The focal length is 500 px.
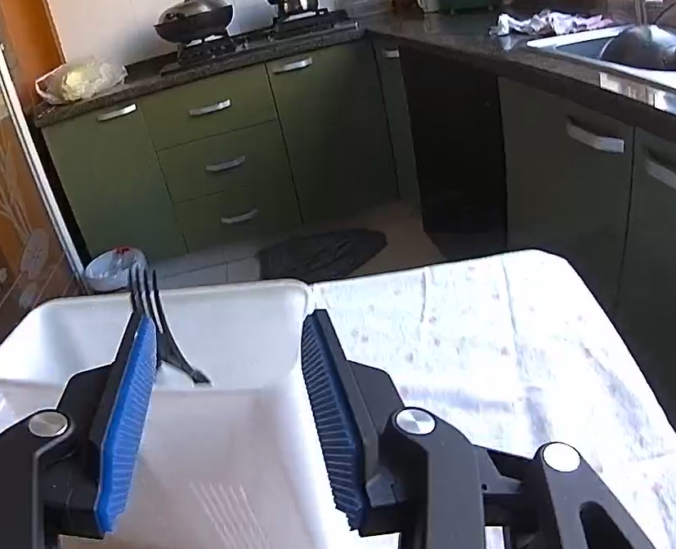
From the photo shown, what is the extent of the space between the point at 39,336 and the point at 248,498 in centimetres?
12.8

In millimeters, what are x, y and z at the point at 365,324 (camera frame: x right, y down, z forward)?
(25, 43, 433)

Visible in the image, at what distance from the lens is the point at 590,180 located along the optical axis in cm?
73.0

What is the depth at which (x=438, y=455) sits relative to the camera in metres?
0.077

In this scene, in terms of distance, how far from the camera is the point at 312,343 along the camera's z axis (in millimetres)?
115

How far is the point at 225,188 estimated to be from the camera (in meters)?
1.851

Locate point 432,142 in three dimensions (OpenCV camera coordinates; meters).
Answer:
(0.287, -0.377, 1.441)

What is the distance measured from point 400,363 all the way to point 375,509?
31.5 centimetres

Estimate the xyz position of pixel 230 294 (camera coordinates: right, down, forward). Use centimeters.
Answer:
(-4.6, 0.9, 21.3)

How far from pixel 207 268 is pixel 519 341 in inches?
69.65

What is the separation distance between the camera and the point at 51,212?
1.634 meters

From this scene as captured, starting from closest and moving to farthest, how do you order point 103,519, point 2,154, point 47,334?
point 103,519 → point 47,334 → point 2,154

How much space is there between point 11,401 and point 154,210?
176.7cm

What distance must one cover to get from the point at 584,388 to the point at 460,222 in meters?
1.141

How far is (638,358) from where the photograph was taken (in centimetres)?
69.3

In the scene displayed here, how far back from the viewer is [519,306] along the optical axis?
1.351ft

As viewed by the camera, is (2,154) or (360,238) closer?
(2,154)

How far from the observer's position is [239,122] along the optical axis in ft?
5.675

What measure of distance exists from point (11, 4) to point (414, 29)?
4.969 feet

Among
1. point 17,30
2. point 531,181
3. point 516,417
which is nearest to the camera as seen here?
point 516,417

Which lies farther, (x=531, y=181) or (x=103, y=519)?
(x=531, y=181)

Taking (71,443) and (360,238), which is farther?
(360,238)

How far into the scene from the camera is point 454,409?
335 mm
